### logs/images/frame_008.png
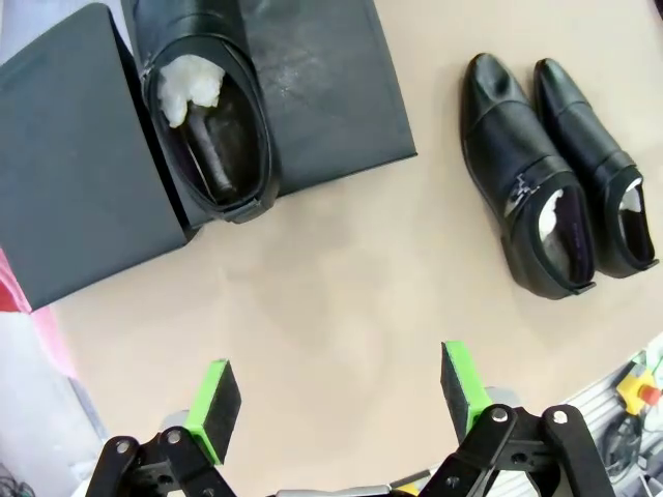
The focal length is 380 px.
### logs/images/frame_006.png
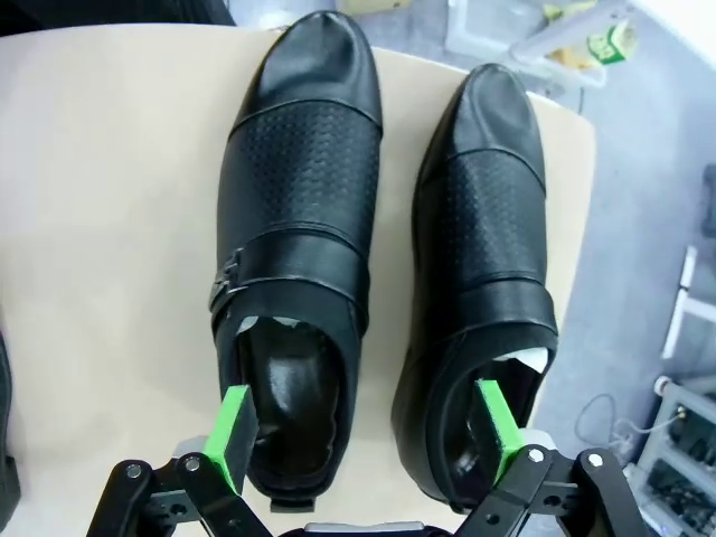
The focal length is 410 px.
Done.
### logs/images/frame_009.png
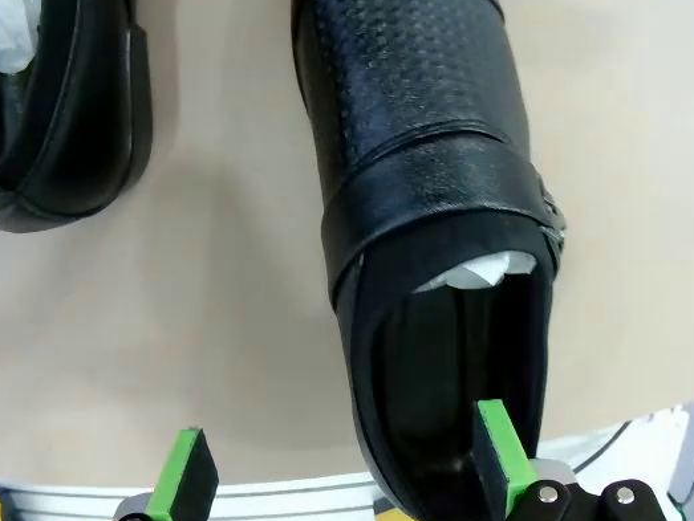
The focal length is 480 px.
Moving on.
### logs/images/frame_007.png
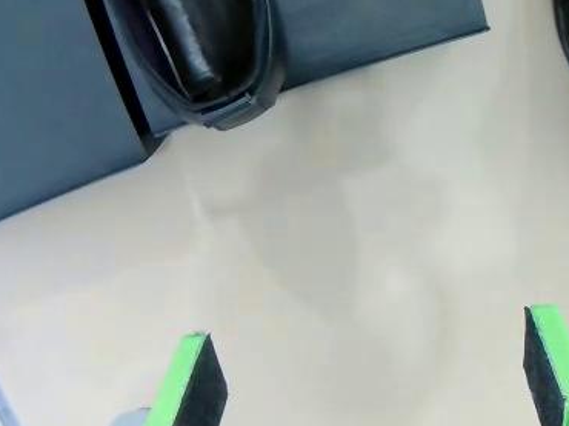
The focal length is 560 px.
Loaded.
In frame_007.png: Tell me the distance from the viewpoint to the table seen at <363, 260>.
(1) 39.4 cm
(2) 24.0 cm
(1)
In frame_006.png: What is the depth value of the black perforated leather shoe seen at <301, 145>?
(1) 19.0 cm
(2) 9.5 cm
(1)
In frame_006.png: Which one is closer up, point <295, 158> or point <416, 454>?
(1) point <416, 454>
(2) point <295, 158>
(2)
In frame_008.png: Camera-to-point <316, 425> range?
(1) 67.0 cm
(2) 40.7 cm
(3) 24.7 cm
(2)
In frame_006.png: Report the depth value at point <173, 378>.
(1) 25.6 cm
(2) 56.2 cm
(1)
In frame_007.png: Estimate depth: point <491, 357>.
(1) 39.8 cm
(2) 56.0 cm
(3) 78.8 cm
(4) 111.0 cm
(1)
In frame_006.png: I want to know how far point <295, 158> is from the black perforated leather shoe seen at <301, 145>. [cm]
0.8 cm
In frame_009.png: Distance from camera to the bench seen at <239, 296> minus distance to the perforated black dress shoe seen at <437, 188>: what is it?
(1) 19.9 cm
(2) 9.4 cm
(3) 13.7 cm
(2)
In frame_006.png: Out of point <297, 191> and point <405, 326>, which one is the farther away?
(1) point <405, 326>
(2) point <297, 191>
(1)
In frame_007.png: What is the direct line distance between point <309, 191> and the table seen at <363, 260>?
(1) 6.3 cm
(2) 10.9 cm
(1)
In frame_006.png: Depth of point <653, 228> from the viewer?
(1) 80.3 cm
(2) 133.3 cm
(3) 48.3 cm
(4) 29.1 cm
(2)
